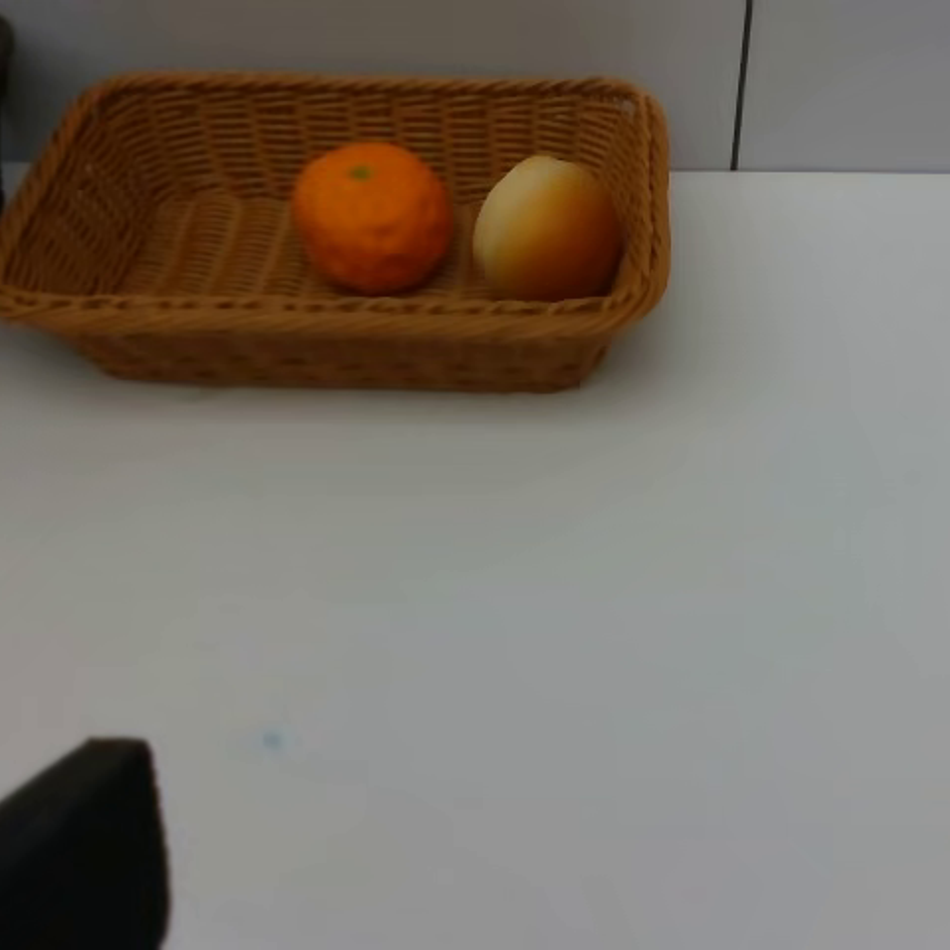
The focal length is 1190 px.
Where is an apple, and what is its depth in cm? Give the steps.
Pixel: (545, 226)
Endpoints: (475, 228), (622, 228)
Apparent size = 622 - 475 = 147 px
True size ~ 6.9 cm
Distance from the camera = focal length * true size / apparent size = 1190 * 6.9 / 147 = 55.9 cm
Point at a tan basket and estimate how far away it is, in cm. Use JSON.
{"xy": [143, 329], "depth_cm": 49.5}
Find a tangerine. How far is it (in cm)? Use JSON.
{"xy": [373, 218], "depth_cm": 55.6}
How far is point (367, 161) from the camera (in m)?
0.569
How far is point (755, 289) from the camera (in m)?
0.612
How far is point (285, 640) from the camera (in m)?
0.462
